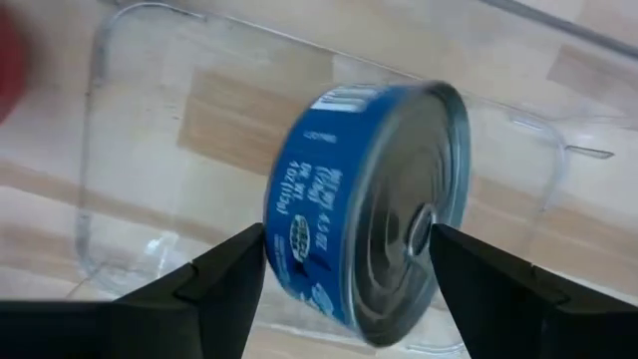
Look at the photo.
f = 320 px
Which way should you move, and how far in each direction, so you point directly at the blue can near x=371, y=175? Measure in mm. Just the number. Use signs: + is right and down.
Answer:
[3, -28]
How far does the blue can lie from the point of view of this shot? Measure in mm. Just the number.
Answer:
83
